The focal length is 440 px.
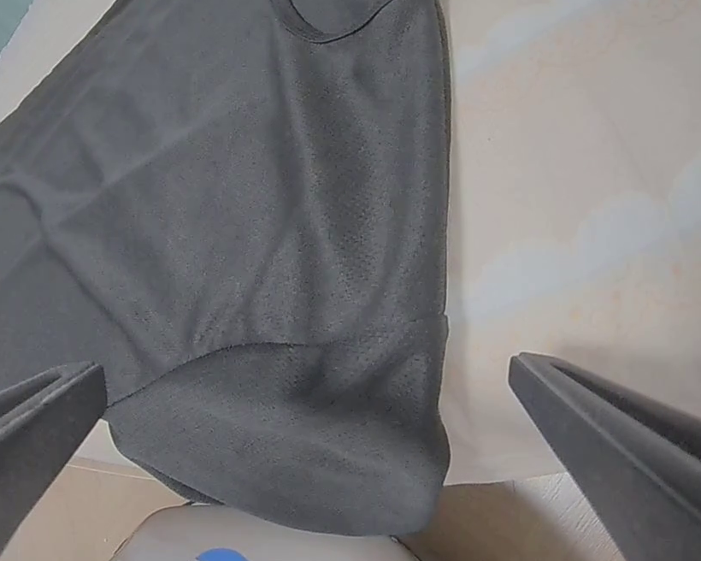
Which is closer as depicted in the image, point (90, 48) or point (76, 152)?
point (76, 152)

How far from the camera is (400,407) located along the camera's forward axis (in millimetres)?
141

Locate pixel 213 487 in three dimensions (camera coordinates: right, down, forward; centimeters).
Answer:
(-5.4, 8.8, 17.9)

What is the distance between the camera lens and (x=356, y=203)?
0.511 ft

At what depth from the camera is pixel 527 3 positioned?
0.442 ft

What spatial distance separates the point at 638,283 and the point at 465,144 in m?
0.066

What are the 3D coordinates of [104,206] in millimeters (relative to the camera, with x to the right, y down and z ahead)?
(-158, -41, 257)

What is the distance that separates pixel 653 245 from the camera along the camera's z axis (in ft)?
0.348

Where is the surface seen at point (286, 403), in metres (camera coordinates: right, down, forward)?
(-0.021, 0.042, 0.153)

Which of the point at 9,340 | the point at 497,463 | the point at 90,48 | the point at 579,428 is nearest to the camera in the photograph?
the point at 579,428

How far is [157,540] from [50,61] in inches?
24.41

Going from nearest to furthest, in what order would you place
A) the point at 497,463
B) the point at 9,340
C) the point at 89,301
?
the point at 497,463
the point at 89,301
the point at 9,340

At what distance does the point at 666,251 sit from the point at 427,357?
0.072 meters

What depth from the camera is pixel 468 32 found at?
146 mm

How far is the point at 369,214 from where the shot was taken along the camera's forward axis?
0.152 metres

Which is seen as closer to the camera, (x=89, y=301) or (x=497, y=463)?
(x=497, y=463)

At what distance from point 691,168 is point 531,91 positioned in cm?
5.3

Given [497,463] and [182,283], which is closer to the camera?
[497,463]

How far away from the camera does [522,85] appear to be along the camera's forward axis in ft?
0.428

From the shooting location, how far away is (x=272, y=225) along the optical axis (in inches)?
6.93

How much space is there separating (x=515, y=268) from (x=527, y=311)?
0.041ft

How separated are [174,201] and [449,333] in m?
0.155

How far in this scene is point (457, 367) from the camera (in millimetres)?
136
